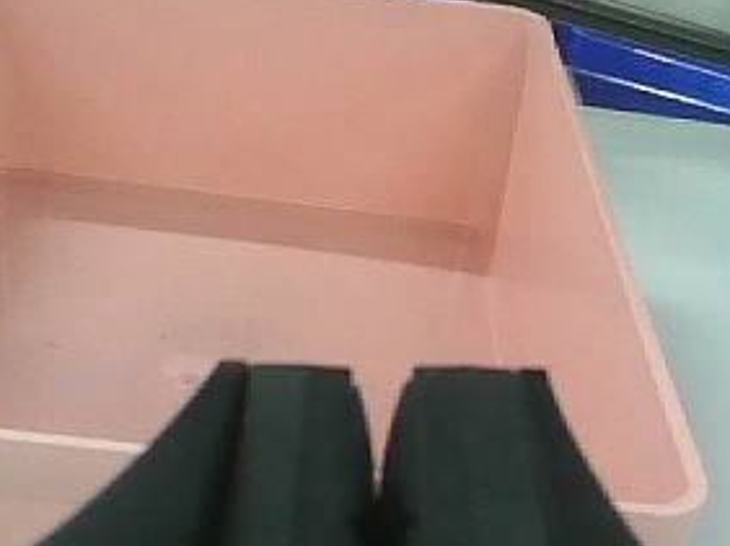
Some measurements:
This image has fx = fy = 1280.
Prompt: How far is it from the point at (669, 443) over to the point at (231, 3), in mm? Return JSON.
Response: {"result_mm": 289}

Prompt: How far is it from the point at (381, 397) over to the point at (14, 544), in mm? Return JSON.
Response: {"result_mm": 223}

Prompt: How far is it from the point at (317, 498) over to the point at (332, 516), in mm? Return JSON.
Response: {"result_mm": 2}

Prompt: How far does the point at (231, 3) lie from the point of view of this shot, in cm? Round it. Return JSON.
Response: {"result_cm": 50}

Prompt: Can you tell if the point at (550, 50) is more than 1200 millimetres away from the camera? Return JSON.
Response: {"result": false}

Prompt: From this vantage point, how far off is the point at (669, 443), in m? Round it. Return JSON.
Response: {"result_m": 0.27}

